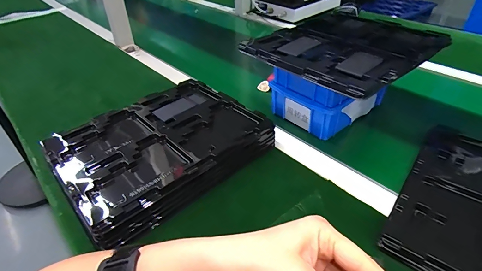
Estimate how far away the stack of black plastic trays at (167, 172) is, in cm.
43.7
